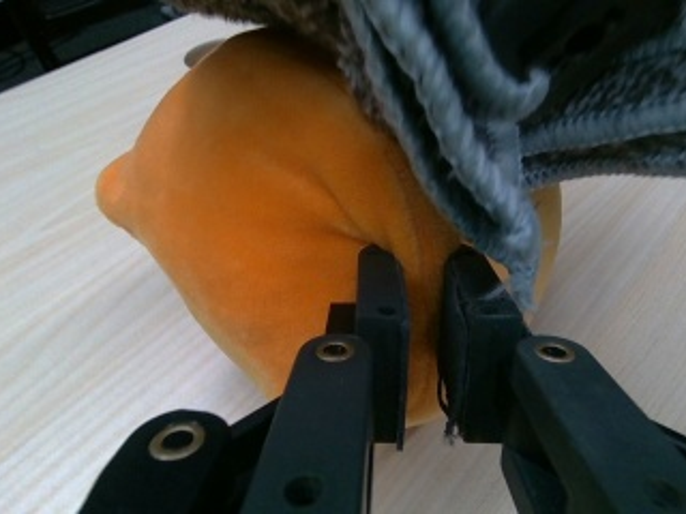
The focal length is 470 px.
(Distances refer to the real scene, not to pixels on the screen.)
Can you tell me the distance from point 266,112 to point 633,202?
0.687 feet

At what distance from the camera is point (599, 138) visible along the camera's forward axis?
0.080m

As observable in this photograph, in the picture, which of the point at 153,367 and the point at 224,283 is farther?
the point at 153,367

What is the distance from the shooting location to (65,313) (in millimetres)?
221

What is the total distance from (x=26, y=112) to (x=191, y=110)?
0.307 meters

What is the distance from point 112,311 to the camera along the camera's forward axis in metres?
0.218

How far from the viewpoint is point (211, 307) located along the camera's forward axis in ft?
0.403

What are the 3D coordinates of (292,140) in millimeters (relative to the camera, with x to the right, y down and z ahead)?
(-10, -24, 96)

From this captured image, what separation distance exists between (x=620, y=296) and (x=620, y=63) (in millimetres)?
147

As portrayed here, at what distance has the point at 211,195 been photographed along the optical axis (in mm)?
109

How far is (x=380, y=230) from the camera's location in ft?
0.315

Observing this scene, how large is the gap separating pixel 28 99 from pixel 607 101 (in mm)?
397

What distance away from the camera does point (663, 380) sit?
16.8 centimetres

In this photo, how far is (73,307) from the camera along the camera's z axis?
0.223m

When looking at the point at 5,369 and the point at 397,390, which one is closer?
the point at 397,390

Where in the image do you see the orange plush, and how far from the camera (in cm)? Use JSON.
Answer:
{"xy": [277, 215], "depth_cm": 10.2}

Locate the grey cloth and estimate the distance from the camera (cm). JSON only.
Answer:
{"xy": [567, 97], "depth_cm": 8.0}

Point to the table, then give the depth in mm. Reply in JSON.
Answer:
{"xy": [28, 279], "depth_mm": 237}

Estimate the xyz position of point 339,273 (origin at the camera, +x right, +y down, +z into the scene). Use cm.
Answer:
(-0.1, 0.4, 10.3)

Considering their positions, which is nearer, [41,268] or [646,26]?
[646,26]
